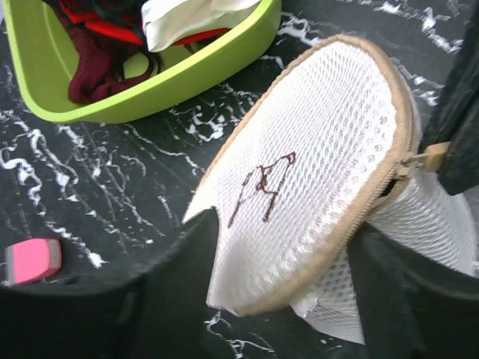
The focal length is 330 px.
- What lateral offset do the fingertips have to make up to be aligned with the dark-brown line drawing? [inches]
- Best guess: 0.1 in right.
- How far should you strafe to line up with the lime-green plastic basin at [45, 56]? [inches]
- My estimate is 10.1 in left.
- how far do the fingers have to go forward to get to the lime-green plastic basin
[inches]
- Approximately 9.5 in.
- What's the remaining forward stroke to the dark-brown line drawing? [inches]
- 0.8 in from the fingertips.
